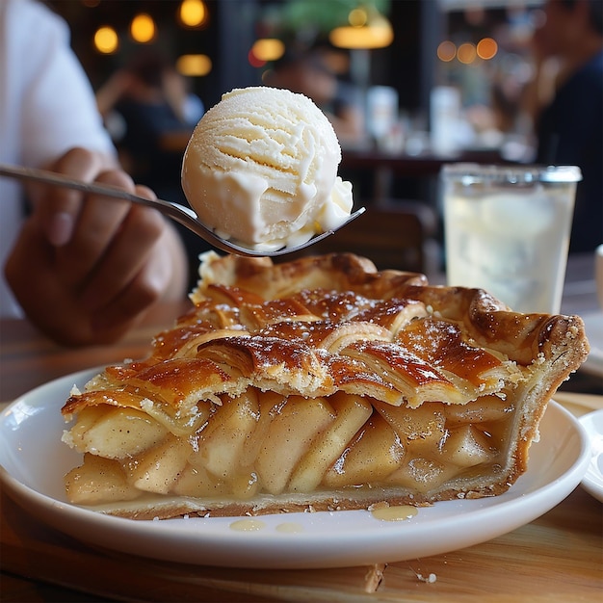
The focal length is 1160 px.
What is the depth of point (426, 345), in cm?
31.5
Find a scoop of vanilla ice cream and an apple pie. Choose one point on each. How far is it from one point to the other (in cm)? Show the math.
Scoop of vanilla ice cream: at (265, 170), depth ≈ 31.3 cm
Apple pie: at (320, 395), depth ≈ 29.8 cm
Offset across the image ≈ 6.1 cm
Depth offset = 31.3 − 29.8 = 1.5 cm
Distance = √(offset across the image² + depth offset²) = √(6.1² + 1.5²) = 6.3 cm
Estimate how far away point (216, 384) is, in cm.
29.5
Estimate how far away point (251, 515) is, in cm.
29.5
